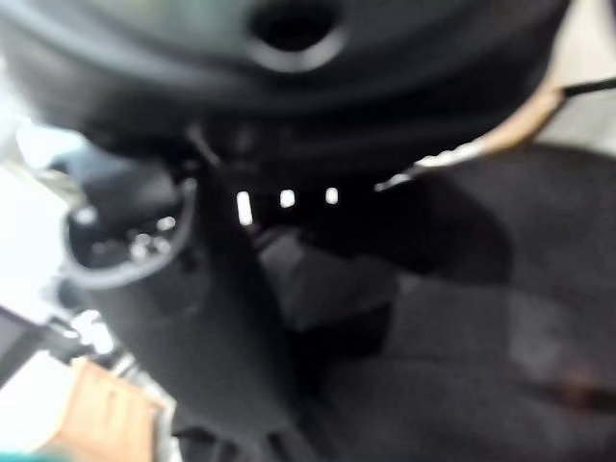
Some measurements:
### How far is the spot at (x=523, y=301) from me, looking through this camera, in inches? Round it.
approx. 4 inches

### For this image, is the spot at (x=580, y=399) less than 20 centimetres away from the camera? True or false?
true

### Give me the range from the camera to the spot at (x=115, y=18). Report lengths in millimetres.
approx. 41 millimetres

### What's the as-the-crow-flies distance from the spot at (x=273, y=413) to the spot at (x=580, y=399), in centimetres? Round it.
approx. 9 centimetres

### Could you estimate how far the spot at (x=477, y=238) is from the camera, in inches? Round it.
approx. 4 inches

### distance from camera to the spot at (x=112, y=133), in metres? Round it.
approx. 0.05 metres

